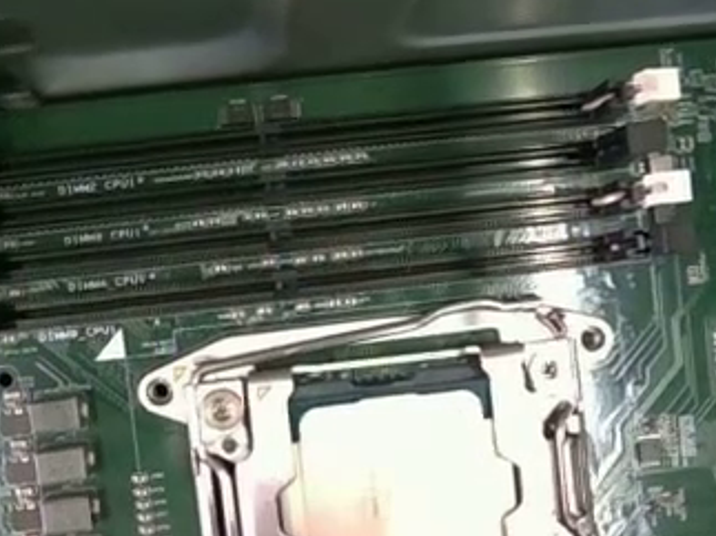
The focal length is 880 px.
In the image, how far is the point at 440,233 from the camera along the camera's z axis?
0.19 m

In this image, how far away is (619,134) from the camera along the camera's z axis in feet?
0.61

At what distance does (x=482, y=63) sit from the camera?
0.20m

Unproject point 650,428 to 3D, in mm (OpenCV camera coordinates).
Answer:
(64, 36, 195)

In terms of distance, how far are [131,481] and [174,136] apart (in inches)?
2.89

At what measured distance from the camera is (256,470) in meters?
0.18

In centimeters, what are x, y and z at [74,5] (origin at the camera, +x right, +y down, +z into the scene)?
(-4.9, -4.5, 15.1)

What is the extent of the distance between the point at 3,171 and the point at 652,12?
0.14m

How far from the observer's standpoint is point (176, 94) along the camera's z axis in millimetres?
187

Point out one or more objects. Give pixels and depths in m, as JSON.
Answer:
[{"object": "cpu cover", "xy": [244, 499], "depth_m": 0.177}]

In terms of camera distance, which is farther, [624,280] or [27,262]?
[624,280]

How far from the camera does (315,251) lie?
18.6cm

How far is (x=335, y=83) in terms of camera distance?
19.1cm

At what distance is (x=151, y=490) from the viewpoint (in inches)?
7.07

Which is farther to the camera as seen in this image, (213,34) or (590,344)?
(590,344)

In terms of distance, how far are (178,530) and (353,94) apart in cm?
10.0

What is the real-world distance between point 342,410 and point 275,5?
0.259ft
